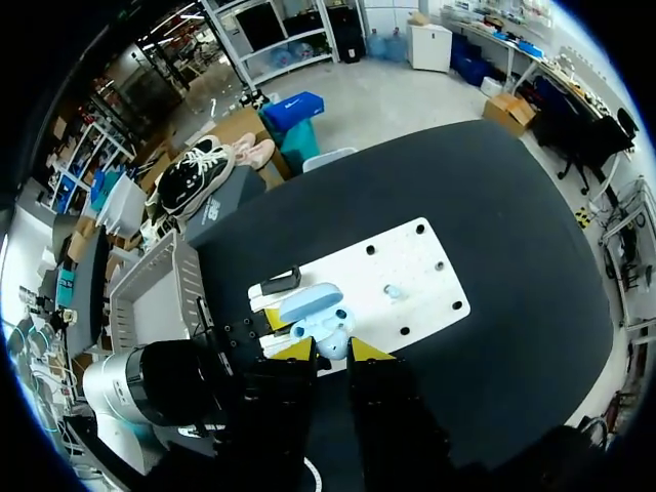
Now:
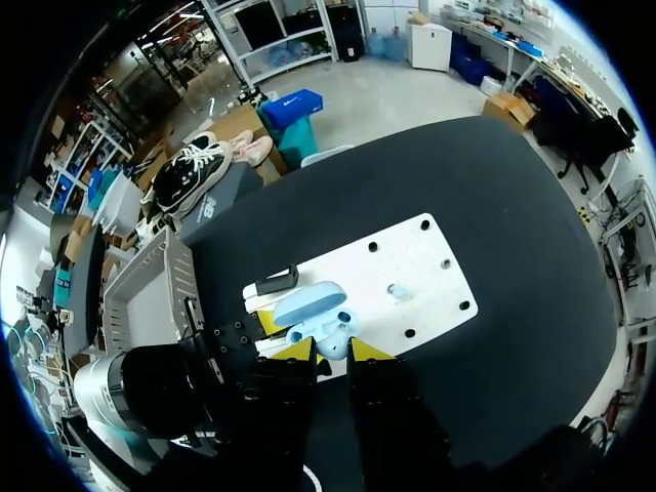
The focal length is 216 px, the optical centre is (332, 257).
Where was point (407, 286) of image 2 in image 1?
[402, 287]
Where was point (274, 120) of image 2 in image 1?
[275, 122]
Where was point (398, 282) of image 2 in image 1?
[394, 283]
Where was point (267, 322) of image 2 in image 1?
[273, 318]
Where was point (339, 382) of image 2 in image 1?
[340, 378]
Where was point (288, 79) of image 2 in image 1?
[290, 80]
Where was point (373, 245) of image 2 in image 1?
[371, 248]
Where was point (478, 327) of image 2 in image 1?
[471, 326]
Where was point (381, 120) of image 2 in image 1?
[382, 122]
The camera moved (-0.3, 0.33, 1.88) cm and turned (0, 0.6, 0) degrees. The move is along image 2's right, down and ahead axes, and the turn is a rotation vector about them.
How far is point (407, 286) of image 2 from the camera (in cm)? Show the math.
Same point in image 1: (402, 287)
Lens distortion: small
Corrected for the turn = (402, 287) rotated by (0, -0.6, 0) degrees = (400, 287)
Disparity in x = 400 − 407 = -7 px, too small to triangulate
Depth ≈ 26.1 cm
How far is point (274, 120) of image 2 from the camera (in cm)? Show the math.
Same point in image 1: (275, 122)
Lens distortion: too large to triangulate
Depth ≈ 102.9 cm
